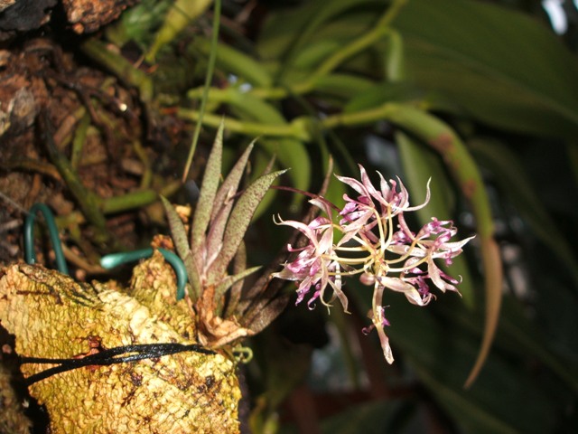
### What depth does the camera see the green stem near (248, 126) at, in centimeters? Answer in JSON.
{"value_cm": 35.5}

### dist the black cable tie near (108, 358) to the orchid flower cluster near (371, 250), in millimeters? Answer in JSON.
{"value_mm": 70}

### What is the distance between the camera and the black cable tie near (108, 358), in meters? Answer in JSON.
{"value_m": 0.224}

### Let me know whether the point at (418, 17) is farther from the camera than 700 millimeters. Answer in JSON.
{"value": false}

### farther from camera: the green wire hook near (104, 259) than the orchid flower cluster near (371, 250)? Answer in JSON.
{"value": true}

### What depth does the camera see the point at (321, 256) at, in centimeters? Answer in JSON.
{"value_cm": 21.8}

